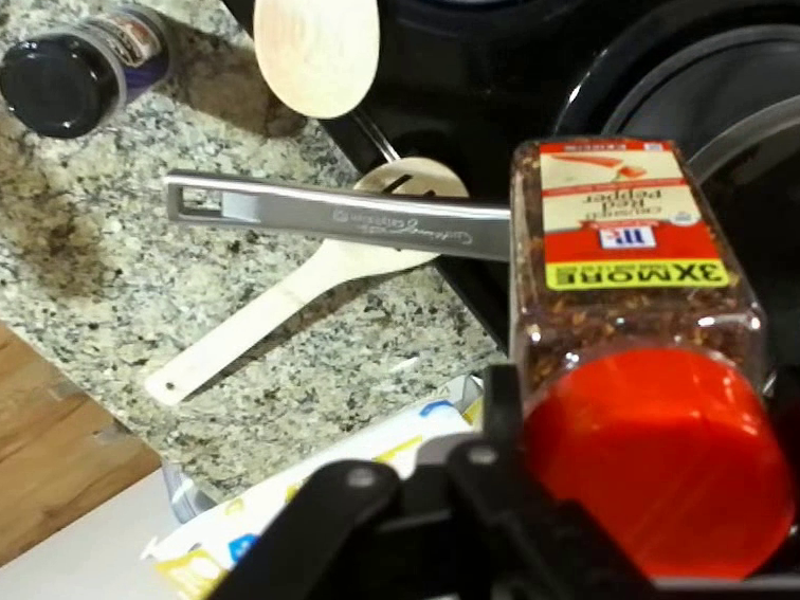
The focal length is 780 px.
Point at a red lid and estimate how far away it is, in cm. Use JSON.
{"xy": [650, 436], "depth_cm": 13.6}
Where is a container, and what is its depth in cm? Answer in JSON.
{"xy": [636, 312], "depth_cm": 15.6}
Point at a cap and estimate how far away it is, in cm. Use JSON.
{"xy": [57, 76], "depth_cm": 34.3}
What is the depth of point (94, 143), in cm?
46.7
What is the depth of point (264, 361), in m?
0.549
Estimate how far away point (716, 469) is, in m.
0.139
